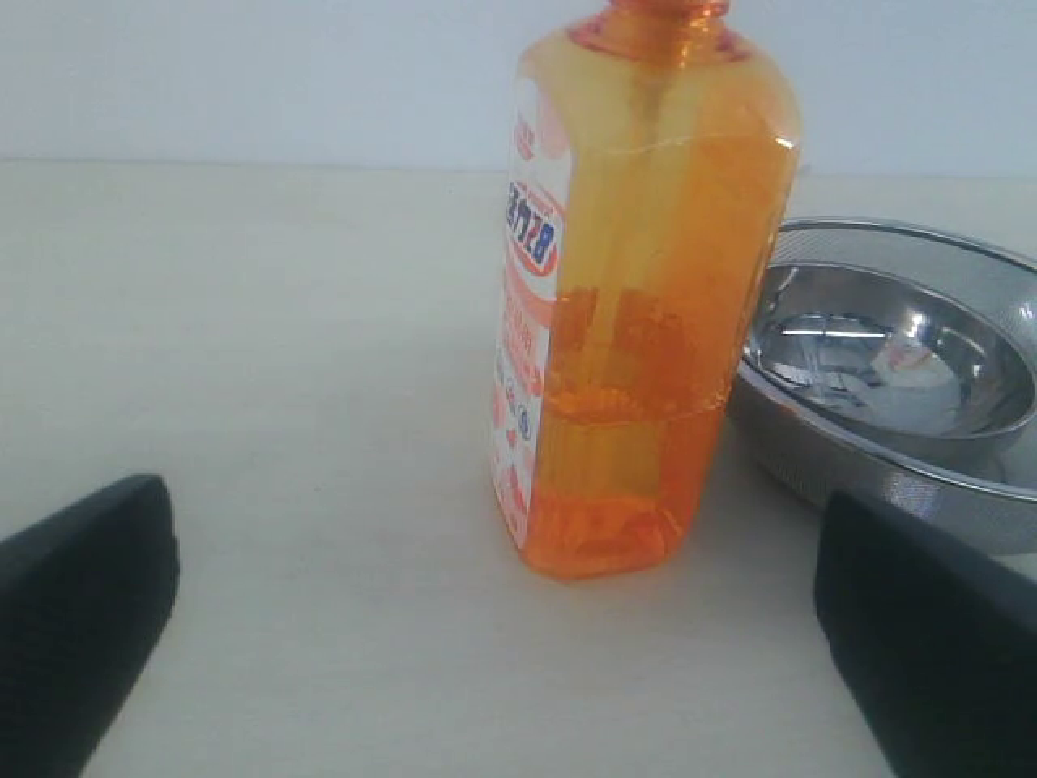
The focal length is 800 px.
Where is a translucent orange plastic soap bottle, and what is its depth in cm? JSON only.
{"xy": [657, 122], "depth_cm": 22.1}
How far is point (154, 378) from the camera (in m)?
0.419
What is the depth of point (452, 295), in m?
0.506
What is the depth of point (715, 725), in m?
0.280
